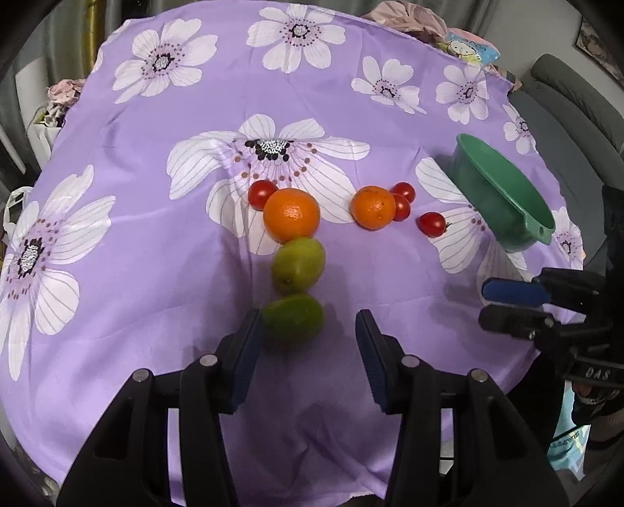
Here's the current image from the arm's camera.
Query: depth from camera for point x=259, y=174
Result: Roughly 225 millimetres.
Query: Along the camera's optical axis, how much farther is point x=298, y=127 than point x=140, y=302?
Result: Roughly 173 millimetres.
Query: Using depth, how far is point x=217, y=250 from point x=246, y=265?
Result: Roughly 28 millimetres.
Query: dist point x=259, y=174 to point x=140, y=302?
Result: Roughly 160 millimetres.
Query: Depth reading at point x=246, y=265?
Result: Roughly 169 millimetres.
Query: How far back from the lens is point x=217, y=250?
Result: Roughly 147 millimetres.
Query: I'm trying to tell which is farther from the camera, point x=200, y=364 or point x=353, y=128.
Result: Point x=353, y=128.
